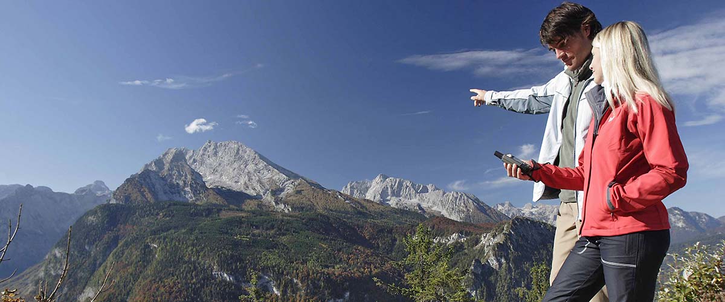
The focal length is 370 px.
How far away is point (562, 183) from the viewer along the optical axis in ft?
9.64

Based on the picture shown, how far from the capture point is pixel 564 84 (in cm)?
362

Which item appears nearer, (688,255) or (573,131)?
(573,131)

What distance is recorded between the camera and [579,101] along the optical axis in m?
3.24

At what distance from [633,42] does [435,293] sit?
2154 cm

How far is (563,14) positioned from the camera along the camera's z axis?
3.37 metres

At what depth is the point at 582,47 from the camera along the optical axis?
339cm

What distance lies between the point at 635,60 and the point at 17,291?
20.4 feet

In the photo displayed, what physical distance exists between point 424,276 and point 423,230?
3.01 meters

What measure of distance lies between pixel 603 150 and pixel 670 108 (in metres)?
0.46

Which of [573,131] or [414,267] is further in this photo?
[414,267]

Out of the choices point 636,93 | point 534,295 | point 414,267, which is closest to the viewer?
point 636,93

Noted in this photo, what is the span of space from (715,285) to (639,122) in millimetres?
3648

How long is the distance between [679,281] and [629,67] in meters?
3.86

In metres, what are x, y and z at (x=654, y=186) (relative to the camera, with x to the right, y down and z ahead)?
(1.72, 0.21, 2.17)

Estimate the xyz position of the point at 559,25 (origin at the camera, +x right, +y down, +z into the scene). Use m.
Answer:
(1.79, -1.14, 3.35)

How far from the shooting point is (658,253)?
7.68ft

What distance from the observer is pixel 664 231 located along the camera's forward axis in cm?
232

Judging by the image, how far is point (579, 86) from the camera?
11.0 feet

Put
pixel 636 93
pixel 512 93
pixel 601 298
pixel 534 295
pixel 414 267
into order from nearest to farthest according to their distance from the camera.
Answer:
pixel 636 93, pixel 601 298, pixel 512 93, pixel 414 267, pixel 534 295

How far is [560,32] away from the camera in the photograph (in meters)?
3.39

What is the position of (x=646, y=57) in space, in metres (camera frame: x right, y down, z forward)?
(1.91, -0.63, 2.48)
